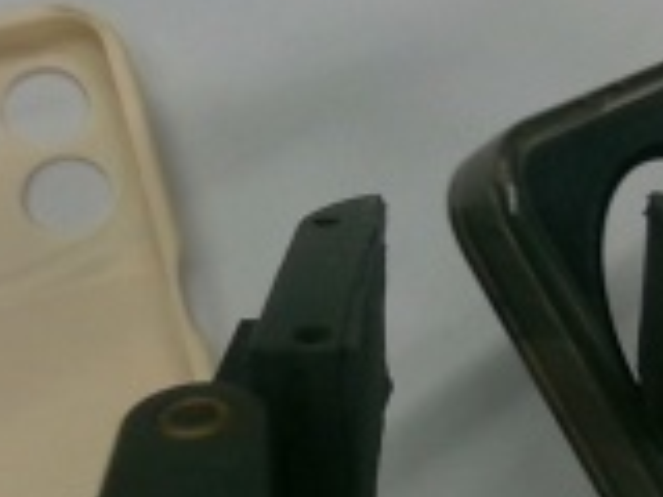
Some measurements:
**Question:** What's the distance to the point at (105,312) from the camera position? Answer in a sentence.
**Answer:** From where the picture was taken, the point at (105,312) is about 0.196 meters away.

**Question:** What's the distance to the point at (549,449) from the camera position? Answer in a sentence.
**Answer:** From where the picture was taken, the point at (549,449) is about 0.198 meters away.

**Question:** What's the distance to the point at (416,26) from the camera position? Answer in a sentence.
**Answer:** From where the picture was taken, the point at (416,26) is about 0.221 meters away.

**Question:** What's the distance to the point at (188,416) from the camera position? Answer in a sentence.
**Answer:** From where the picture was taken, the point at (188,416) is about 0.074 meters away.

